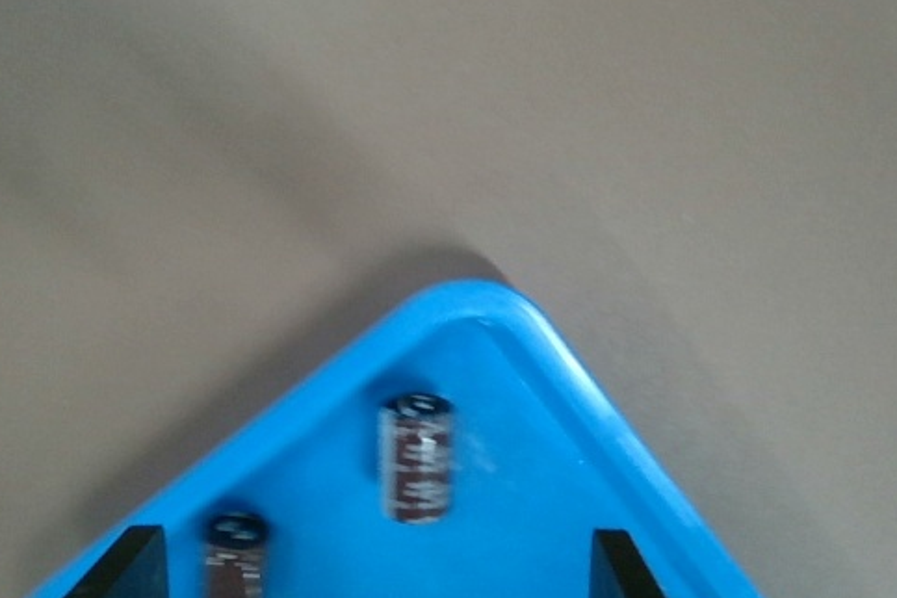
What translation of the gripper, in its own frame, lands the fingertips on the dark cylindrical capacitor located at 415,422?

Right: 7 mm; up: 3 mm; forward: 114 mm

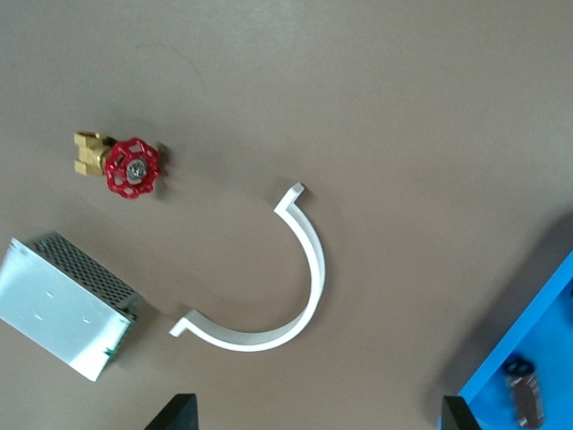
What translation of the gripper, in its own frame, lands the fingertips on the silver box located at 60,298?

Left: 266 mm; up: 5 mm; forward: 234 mm

